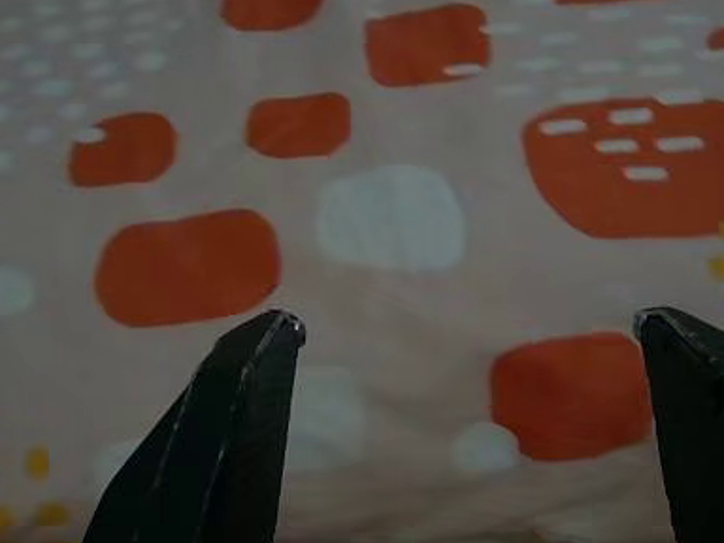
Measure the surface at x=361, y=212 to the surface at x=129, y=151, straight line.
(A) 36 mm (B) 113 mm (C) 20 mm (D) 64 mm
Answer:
B
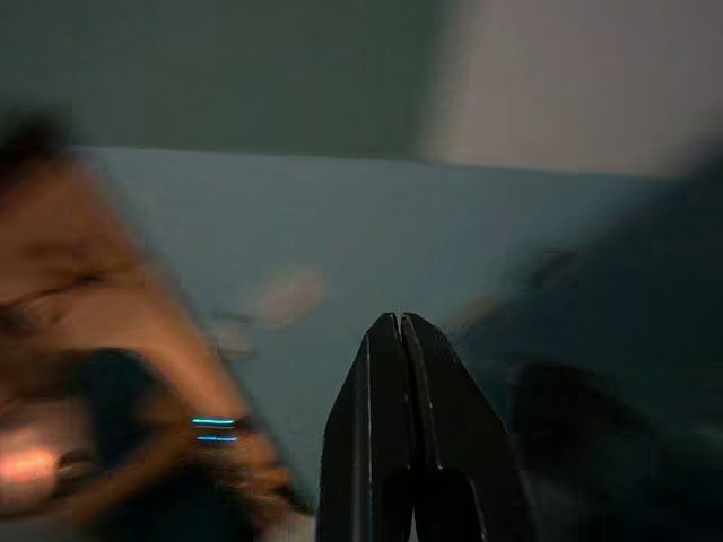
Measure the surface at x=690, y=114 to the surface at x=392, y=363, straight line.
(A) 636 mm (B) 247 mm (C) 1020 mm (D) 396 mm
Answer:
C
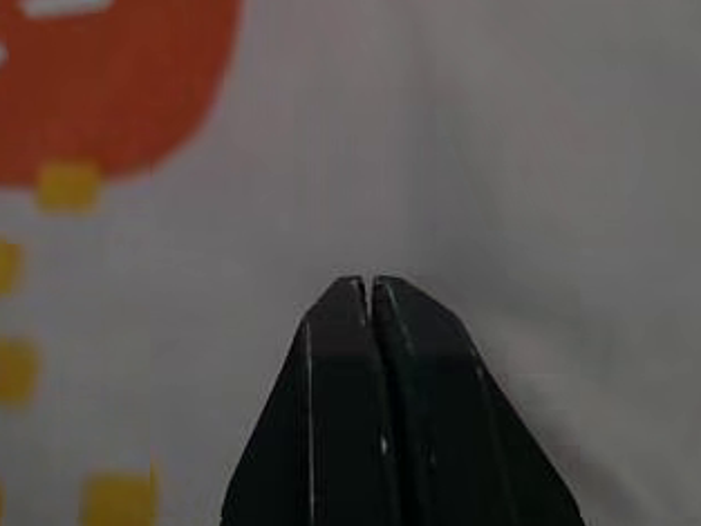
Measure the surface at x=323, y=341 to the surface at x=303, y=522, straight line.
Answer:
23 mm
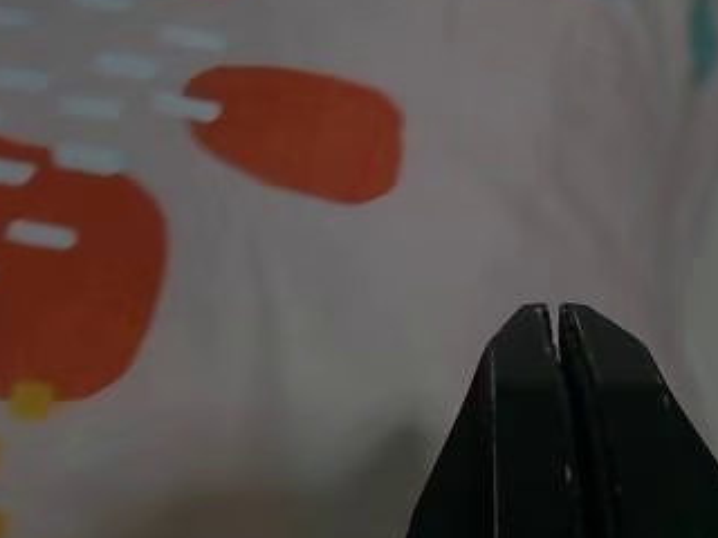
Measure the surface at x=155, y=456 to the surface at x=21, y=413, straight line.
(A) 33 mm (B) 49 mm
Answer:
A
